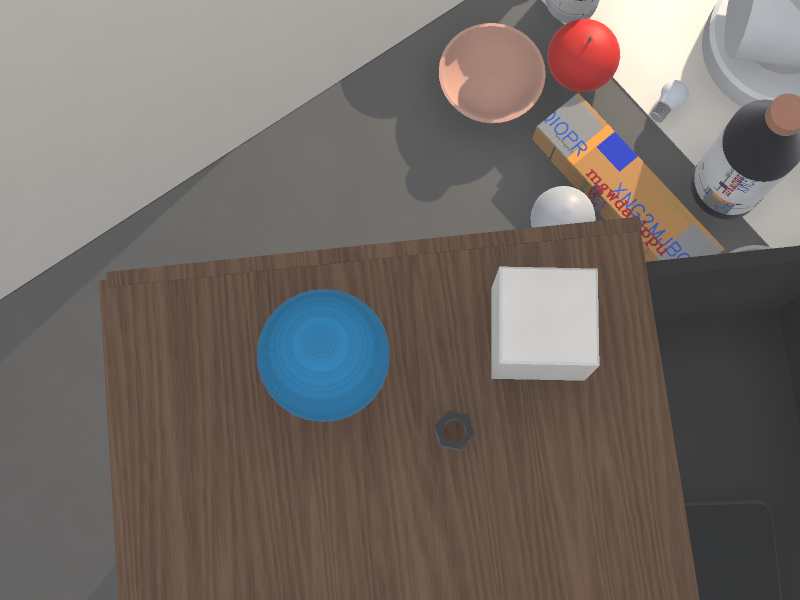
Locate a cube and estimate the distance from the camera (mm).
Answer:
(544, 323), 534 mm

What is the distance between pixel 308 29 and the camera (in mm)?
1776

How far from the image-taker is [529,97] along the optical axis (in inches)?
44.59

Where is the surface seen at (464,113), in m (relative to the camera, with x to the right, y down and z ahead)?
(0.058, -0.168, 1.114)

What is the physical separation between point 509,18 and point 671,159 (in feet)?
0.66

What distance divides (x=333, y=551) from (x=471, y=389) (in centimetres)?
9.6

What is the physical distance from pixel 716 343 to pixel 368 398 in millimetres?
296

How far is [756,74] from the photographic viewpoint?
44.11 inches

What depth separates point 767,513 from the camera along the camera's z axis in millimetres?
716

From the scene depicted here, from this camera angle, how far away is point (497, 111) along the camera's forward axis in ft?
3.74

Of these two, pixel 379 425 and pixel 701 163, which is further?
pixel 701 163

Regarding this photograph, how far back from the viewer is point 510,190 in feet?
3.71

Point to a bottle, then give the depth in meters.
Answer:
(748,157), 0.997 meters

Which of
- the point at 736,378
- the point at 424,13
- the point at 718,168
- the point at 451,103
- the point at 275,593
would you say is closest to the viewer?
the point at 275,593

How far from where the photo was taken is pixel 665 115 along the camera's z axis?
1131 mm

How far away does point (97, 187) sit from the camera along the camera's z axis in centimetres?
179.7

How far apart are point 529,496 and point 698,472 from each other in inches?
8.11

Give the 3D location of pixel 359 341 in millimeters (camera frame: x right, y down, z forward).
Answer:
(-17, 17, 520)

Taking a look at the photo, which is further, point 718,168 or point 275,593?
point 718,168
